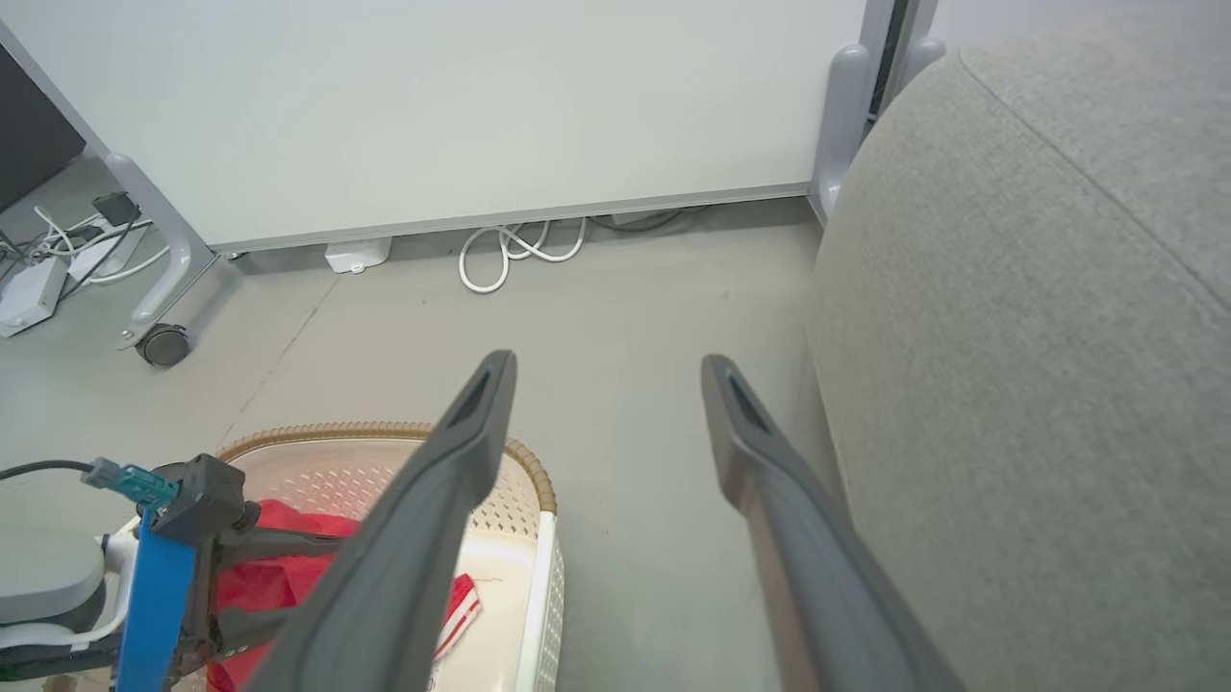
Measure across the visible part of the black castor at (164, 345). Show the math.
Actual size ≈ 6.7 cm
Edges: (147, 362), (184, 327)
Size in the image = √((184 - 147)² + (362 - 327)²) = 51 px
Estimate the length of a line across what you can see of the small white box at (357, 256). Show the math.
Actual size ≈ 9.8 cm
Edges: (327, 260), (389, 253)
Size in the image = √((389 - 327)² + (260 - 253)²) = 62 px
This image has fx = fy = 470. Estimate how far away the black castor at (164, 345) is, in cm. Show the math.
Distance = focal length × actual size / size in the image = 470 × 6.7 / 51 = 61.7 cm
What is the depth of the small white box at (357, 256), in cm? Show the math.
Distance = focal length × actual size / size in the image = 470 × 9.8 / 62 = 74.3 cm
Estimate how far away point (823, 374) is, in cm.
34.2
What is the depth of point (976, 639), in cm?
16.0
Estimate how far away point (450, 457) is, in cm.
7.7
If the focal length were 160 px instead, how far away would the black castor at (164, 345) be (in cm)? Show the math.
Distance = focal length × actual size / size in the image = 160 × 6.7 / 51 = 21.0 cm
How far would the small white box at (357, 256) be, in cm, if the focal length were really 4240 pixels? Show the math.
Distance = focal length × actual size / size in the image = 4240 × 9.8 / 62 = 670.2 cm
